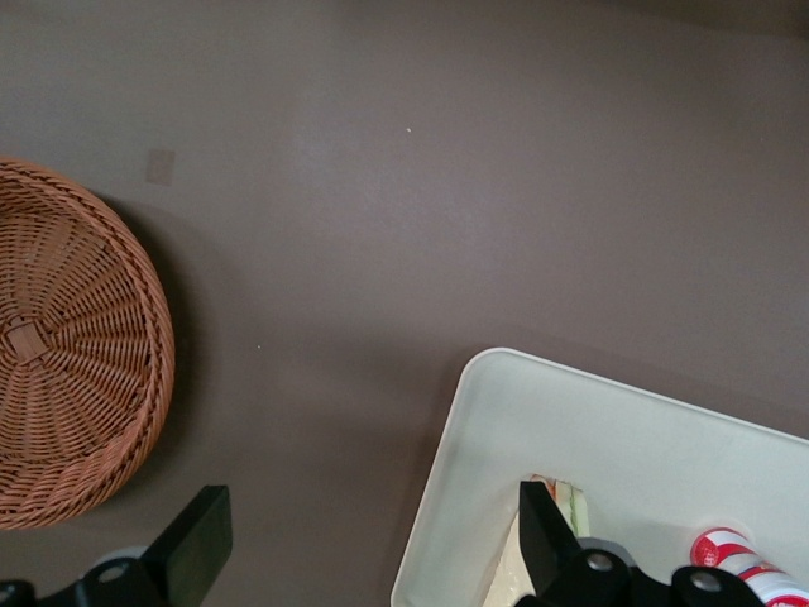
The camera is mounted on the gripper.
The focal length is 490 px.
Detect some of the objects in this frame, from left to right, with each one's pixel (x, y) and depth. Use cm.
1. brown wicker basket: [87, 352], 41.8 cm
2. white plastic tray: [654, 472], 40.8 cm
3. red and white can: [723, 548], 38.4 cm

